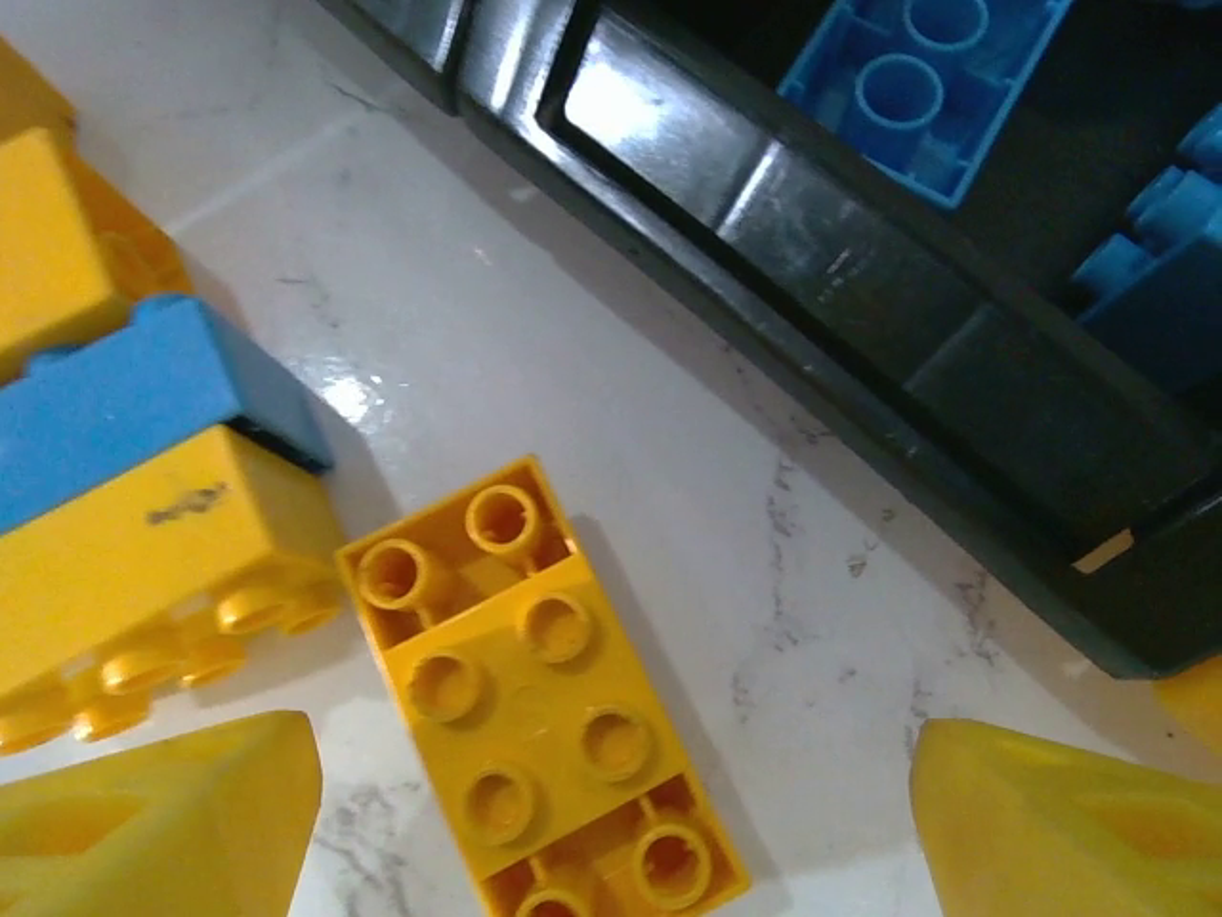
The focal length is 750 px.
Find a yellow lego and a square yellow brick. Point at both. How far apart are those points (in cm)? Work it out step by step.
Yellow lego: pixel (569, 793), depth ~ 9.5 cm
Square yellow brick: pixel (83, 253), depth ~ 10.4 cm
Offset in the image plane ~ 9.9 cm
Depth offset = 10.4 - 9.5 = 0.9 cm
Total distance = sqrt(offset in the image plane**2 + depth offset**2) = sqrt(9.9**2 + 0.9**2) = 9.9 cm
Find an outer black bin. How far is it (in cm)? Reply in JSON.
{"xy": [909, 319], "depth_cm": 8.9}
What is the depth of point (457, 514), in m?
0.107
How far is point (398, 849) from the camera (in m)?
0.113
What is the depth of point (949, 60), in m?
0.114
